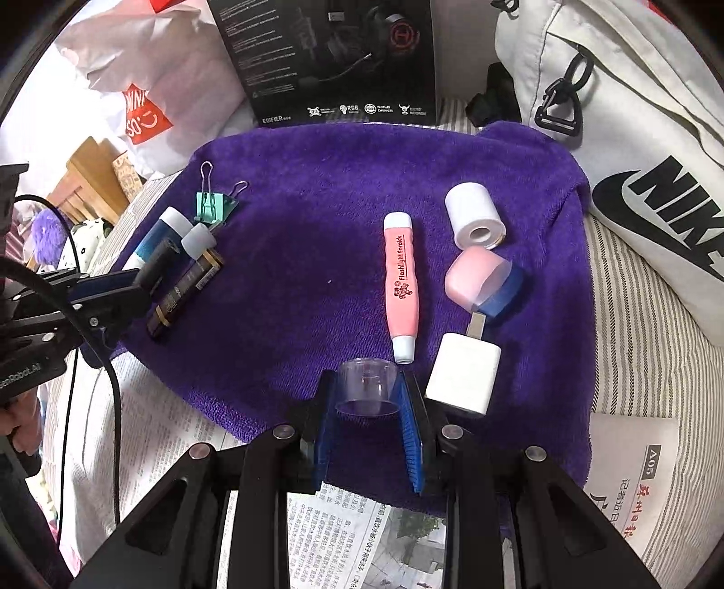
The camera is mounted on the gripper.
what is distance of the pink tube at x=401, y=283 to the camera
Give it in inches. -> 5.4 inches or so.
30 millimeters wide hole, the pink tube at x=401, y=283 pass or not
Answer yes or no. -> yes
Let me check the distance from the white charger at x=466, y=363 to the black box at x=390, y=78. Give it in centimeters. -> approx 24.7 centimeters
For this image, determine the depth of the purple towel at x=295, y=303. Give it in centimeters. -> Depth: 15.5 centimeters.
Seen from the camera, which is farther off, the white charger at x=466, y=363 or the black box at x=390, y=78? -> My answer is the black box.
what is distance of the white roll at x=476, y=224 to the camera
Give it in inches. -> Depth: 5.2 inches.
